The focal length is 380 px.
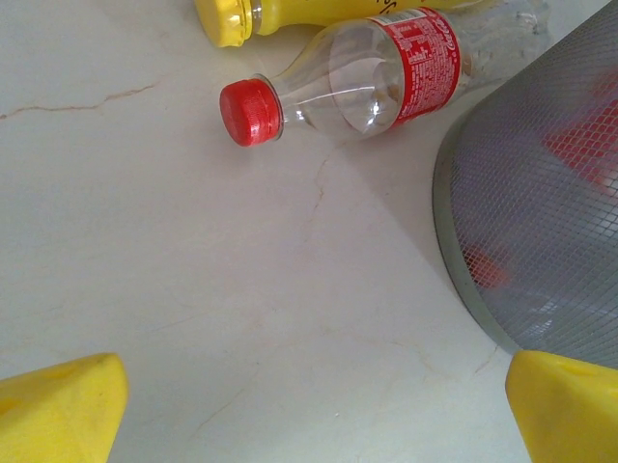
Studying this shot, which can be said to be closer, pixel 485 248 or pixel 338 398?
pixel 338 398

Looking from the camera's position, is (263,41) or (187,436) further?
(263,41)

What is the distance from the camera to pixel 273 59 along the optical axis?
23.1 centimetres

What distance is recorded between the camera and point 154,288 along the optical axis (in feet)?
0.578

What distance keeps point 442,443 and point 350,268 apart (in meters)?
0.112

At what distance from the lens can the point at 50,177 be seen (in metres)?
0.170

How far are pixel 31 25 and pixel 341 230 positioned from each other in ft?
0.611

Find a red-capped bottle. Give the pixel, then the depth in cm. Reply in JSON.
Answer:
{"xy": [372, 72], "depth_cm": 19.1}

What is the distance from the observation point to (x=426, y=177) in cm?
25.6

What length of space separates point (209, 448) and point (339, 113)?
0.173 meters

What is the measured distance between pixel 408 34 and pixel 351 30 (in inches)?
1.15

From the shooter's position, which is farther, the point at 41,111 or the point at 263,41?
the point at 263,41

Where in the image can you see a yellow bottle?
(281, 14)

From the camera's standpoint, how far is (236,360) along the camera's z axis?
18.2 cm

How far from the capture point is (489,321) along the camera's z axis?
0.771ft

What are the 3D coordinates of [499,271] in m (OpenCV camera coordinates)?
(0.108, 0.023, 0.214)

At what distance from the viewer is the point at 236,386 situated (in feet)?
0.588

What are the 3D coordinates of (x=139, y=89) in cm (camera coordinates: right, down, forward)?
(-8.8, -7.3, 19.5)

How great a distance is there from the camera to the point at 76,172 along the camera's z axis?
175 mm
